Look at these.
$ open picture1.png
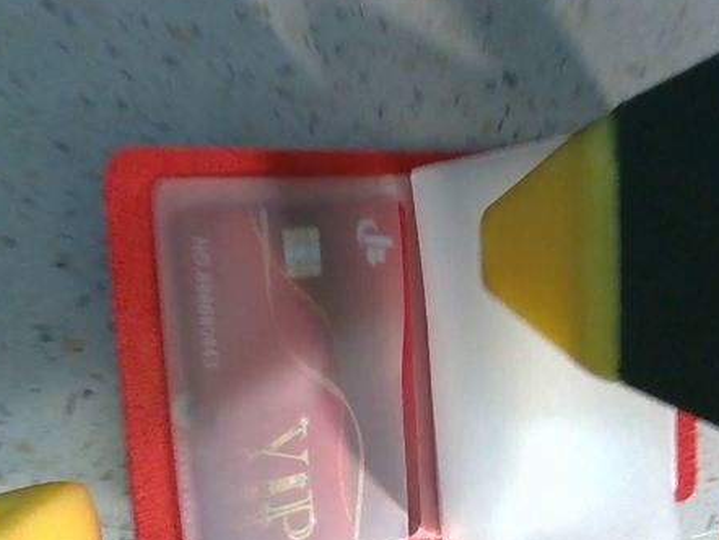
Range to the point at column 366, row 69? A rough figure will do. about 16 centimetres
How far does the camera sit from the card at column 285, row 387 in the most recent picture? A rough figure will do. about 14 centimetres
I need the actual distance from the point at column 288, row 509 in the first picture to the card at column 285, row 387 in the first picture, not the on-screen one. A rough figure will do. about 3 centimetres
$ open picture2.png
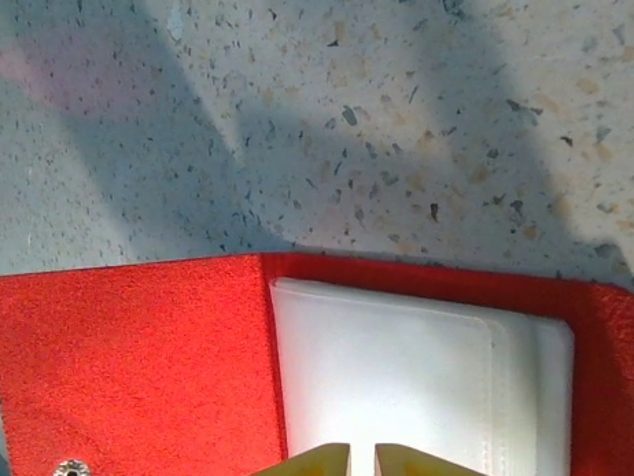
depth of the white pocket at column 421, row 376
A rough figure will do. about 11 centimetres
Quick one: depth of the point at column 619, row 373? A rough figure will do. about 8 centimetres
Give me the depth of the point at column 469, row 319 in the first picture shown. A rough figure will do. about 14 centimetres
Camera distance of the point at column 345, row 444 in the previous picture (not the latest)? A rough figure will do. about 15 centimetres
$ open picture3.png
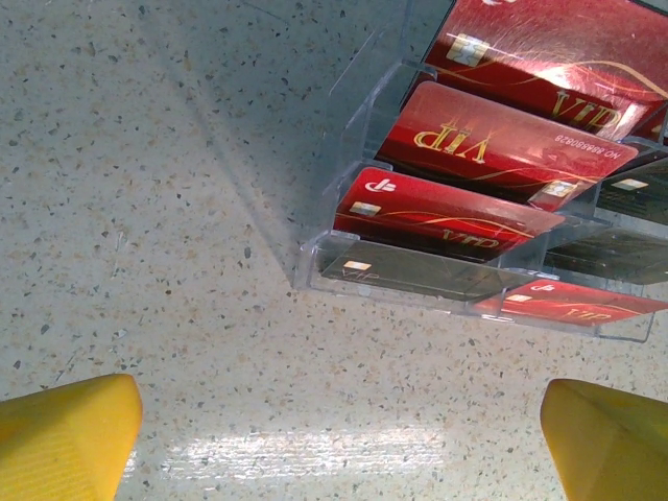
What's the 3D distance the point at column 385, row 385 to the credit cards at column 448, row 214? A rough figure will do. about 11 centimetres
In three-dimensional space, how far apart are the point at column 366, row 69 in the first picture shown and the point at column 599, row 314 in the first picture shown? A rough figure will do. about 10 centimetres
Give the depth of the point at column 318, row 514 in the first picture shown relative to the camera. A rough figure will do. about 15 centimetres
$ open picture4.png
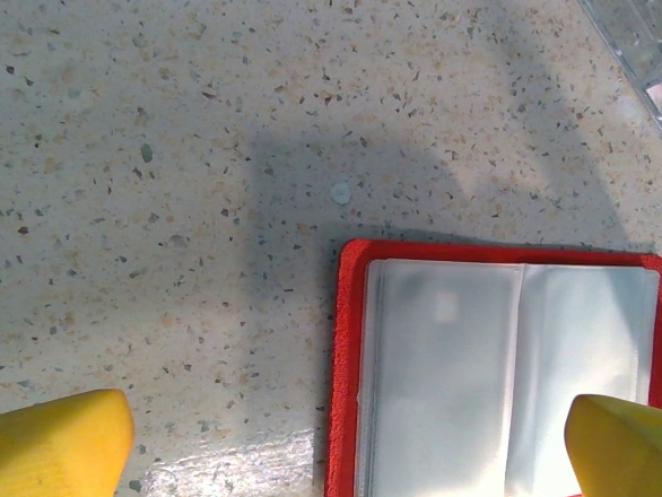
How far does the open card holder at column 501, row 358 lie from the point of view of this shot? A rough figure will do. about 16 centimetres
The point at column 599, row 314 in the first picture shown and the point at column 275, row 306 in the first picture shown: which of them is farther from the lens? the point at column 275, row 306 in the first picture shown
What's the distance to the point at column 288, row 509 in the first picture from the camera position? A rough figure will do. about 15 centimetres
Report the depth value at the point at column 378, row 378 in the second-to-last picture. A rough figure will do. about 22 centimetres
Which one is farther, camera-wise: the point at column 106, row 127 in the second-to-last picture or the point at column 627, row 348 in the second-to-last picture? the point at column 627, row 348 in the second-to-last picture
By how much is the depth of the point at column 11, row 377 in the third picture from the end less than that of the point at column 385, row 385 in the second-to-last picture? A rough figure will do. 10 centimetres
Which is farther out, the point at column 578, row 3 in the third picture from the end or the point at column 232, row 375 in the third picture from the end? the point at column 232, row 375 in the third picture from the end
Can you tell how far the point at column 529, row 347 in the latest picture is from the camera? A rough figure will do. about 17 centimetres
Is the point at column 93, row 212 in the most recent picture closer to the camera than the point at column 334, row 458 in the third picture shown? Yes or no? yes
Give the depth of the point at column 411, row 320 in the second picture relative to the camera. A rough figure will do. about 11 centimetres
